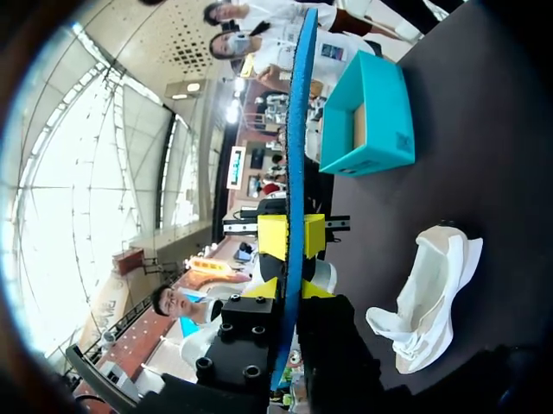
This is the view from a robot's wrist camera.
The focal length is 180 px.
For the point at (171, 178) and the point at (324, 162), whose distance to the camera is larger?
=> The point at (171, 178)
For the point at (340, 242) and the point at (391, 215), whose distance to the camera is larger?
=> The point at (340, 242)
For the point at (197, 312) and the point at (179, 178), whose distance to the camera is larger?
=> The point at (179, 178)
i need the depth for the point at (387, 241)
=> 43.2 centimetres
